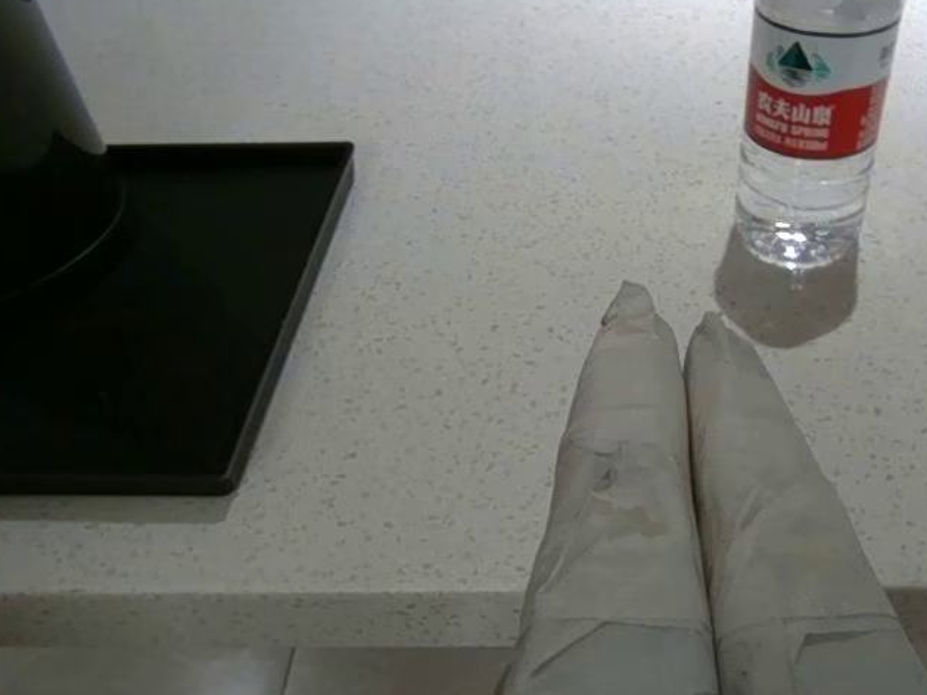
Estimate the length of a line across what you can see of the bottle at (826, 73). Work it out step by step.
Physical span: about 5.7 cm
Edge pixels: (750, 60), (885, 83)
Span in pixels = sqrt((885 - 750)^2 + (83 - 60)^2) = 137 px
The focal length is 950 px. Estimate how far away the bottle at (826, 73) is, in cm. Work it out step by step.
Depth = focal length * physical span / span in pixels = 950 * 5.7 / 137 = 39.5 cm
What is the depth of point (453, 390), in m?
0.406
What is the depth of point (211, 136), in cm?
55.6
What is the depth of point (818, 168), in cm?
41.9
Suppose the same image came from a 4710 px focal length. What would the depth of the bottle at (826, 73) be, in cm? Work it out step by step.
Depth = focal length * physical span / span in pixels = 4710 * 5.7 / 137 = 196.0 cm
